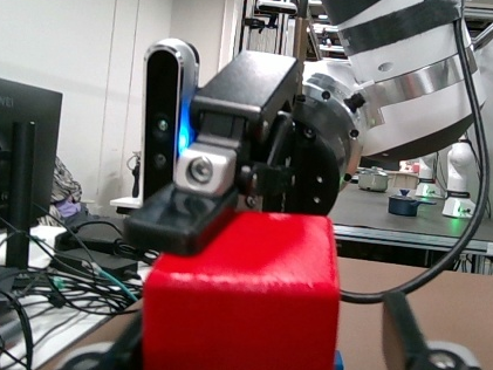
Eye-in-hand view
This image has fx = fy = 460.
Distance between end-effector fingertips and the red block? 2.1 inches
